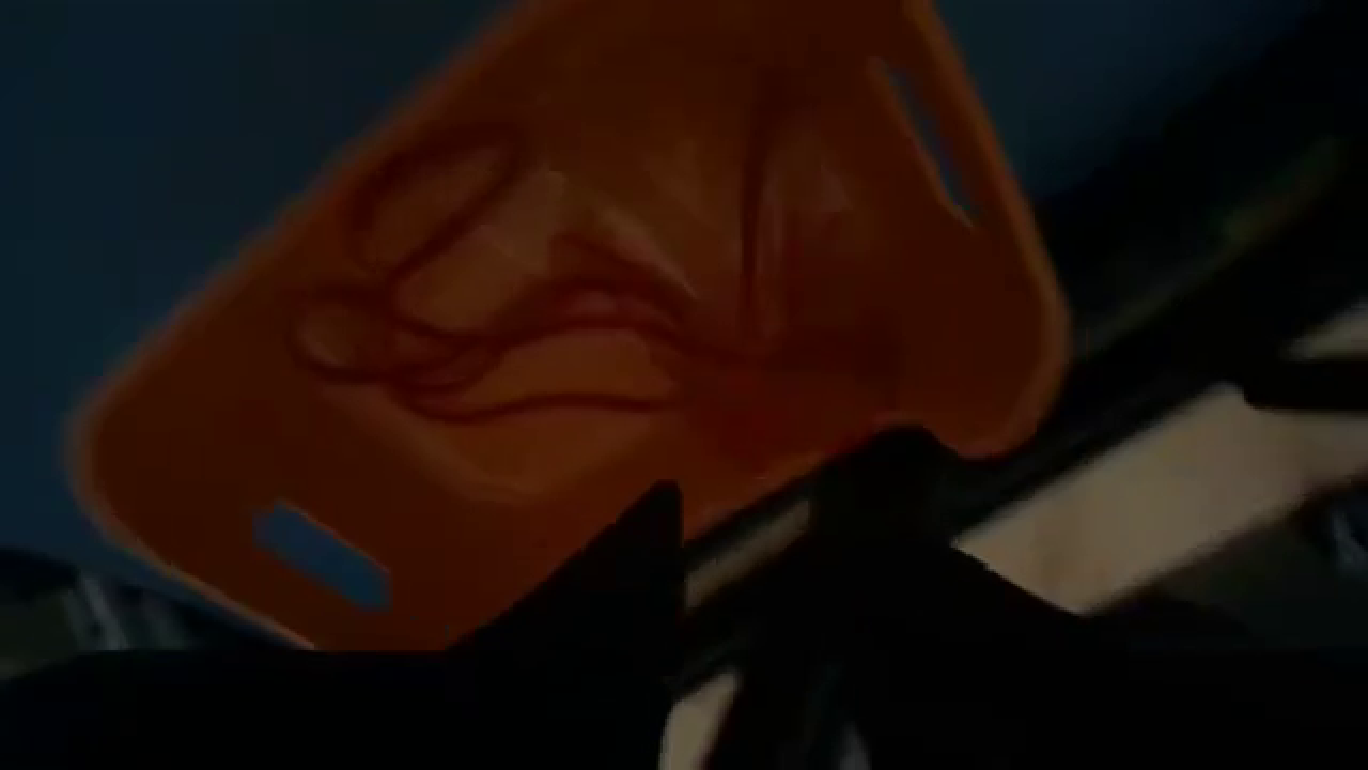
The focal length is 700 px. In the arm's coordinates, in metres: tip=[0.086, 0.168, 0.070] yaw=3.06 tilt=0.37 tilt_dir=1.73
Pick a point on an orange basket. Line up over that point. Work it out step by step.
Orange basket: at (633, 276)
Spot straight below the gripper: (710, 282)
Gap right in the image: about -0.017 m
Gap up in the image: about 0.002 m
Image right, in the arm's axes = (cos(yaw), sin(yaw)) = (cos(3.06), sin(3.06)) = (-0.997, 0.082)
Image up, in the arm's axes = (-sin(yaw), cos(yaw)) = (-0.082, -0.997)
Move = gap right * image right + gap up * image up = -0.017 * (-0.997, 0.082) + 0.002 * (-0.082, -0.997) = (0.017, -0.003) m
Goal = tip + move = (0.086, 0.168) + (0.017, -0.003) = (0.103, 0.165) m
Distance to move = sqrt(0.017^2 + (-0.003)^2) = 0.017 m
Lined up before moving (within 0.02 m)? 0.017 < 0.02, so yes
